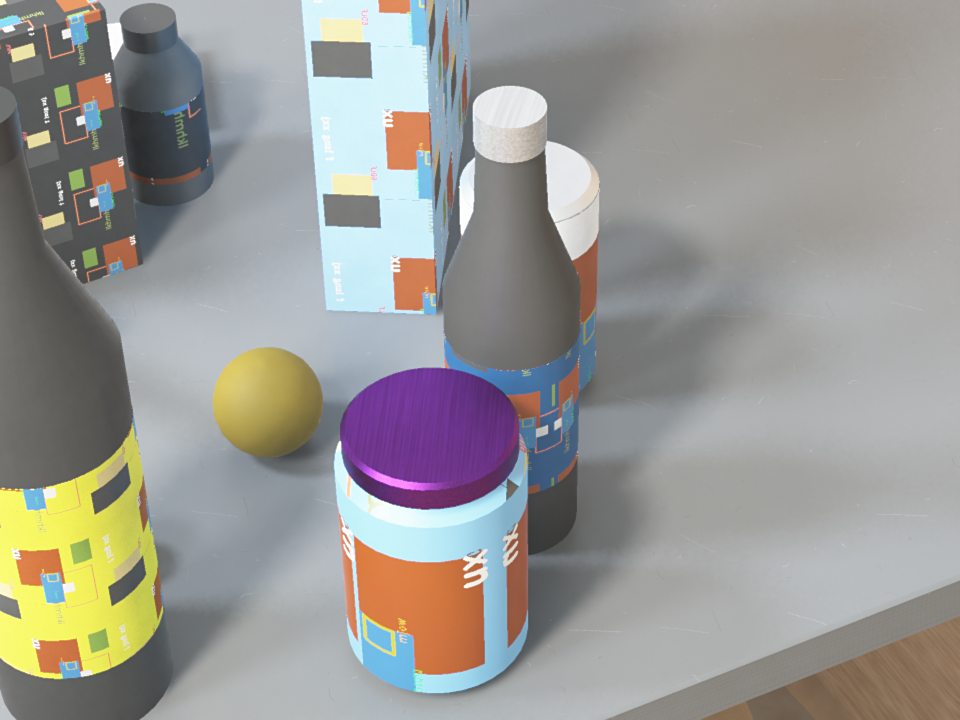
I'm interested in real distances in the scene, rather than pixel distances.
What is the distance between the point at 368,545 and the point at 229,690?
0.110 meters

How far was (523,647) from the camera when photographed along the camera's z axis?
98.0cm

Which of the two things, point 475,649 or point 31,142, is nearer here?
point 475,649

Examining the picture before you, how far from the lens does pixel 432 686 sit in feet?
3.118

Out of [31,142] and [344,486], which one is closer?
[344,486]

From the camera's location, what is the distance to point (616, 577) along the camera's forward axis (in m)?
1.011

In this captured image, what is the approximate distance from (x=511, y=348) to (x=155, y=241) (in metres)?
0.334

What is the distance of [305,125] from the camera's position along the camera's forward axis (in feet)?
4.219

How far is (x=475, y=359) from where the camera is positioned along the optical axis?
94.8 centimetres

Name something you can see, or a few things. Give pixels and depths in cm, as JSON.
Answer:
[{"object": "bottle", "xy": [520, 302], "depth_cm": 92.7}, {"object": "jar", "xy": [433, 529], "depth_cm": 88.7}]

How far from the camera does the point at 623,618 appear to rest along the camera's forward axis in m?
0.992

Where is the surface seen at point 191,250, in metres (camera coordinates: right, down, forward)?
(-0.157, -0.060, 1.199)

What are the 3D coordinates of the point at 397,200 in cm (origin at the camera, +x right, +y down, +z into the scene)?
(-4.1, -8.0, 110.6)

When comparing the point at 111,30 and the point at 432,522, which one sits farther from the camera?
the point at 111,30

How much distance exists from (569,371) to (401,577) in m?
0.124

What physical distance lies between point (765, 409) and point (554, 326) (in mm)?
196

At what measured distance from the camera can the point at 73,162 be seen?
3.701 feet

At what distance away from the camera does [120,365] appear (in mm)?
850
